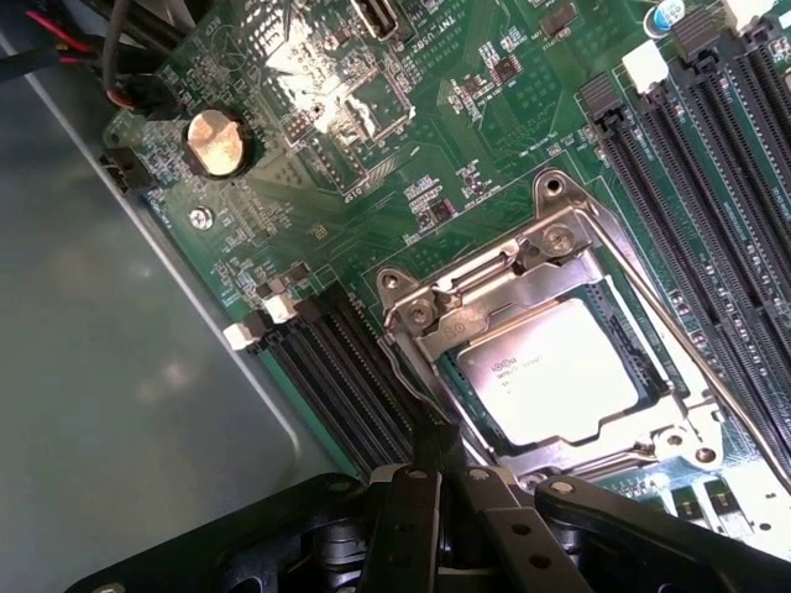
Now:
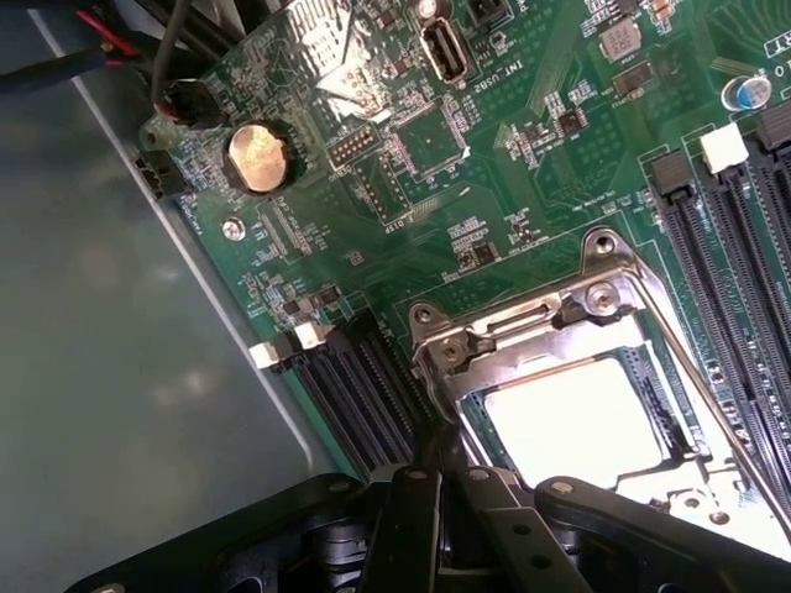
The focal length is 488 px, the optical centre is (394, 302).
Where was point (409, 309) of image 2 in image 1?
[376, 276]
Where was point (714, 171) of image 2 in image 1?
[641, 90]
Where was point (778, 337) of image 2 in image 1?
[733, 260]
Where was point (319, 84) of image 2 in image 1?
[267, 63]
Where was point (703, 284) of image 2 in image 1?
[653, 213]
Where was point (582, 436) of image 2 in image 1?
[558, 383]
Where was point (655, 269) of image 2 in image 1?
[606, 205]
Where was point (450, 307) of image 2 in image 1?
[415, 269]
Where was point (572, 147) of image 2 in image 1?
[511, 94]
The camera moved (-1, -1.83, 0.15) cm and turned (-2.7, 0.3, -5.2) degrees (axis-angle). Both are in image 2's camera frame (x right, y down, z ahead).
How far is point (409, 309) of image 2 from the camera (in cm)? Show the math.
Same point in image 1: (376, 276)
Lens distortion: small
Corrected for the turn = (376, 276) rotated by (2.7, -0.3, 5.2) degrees = (377, 251)
Shift in y = 251 − 309 = -58 px
Pixels from centre = 251 − 302 = -51 px
Depth = (focal length × move down − pixels from centre × move ahead) / shift = (488 × (-1.83) − (-51) × 0.15) / (-58) = (-893.04 − (-7.65)) / (-58) = -885.39 / (-58) = 15.3 cm
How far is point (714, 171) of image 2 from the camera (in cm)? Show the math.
Same point in image 1: (641, 90)
Lens distortion: small
Corrected for the turn = (641, 90) rotated by (2.7, -0.3, 5.2) degrees = (662, 87)
Shift in y = 87 − 171 = -84 px
Pixels from centre = 87 − 302 = -215 px
Depth = (focal length × move down − pixels from centre × move ahead) / shift = (488 × (-1.83) − (-215) × 0.15) / (-84) = (-893.04 − (-32.25)) / (-84) = -860.79 / (-84) = 10.2 cm
